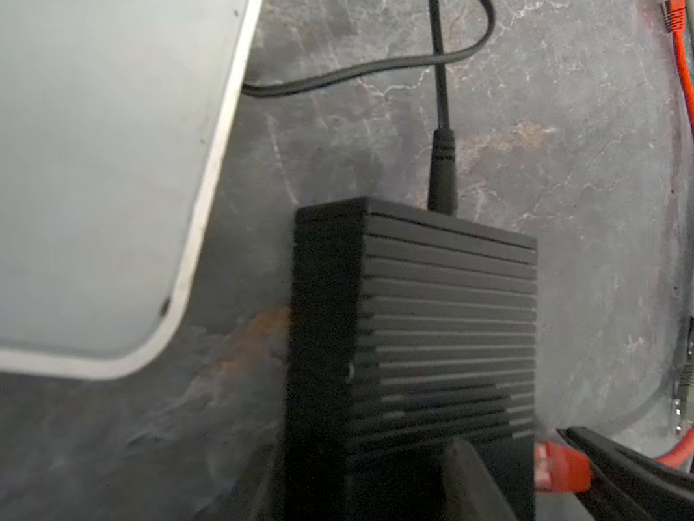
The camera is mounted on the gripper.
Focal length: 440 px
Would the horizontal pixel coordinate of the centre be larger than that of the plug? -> no
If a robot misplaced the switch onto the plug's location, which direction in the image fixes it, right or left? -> left
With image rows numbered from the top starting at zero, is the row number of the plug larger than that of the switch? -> yes
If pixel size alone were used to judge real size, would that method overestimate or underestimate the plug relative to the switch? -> underestimate
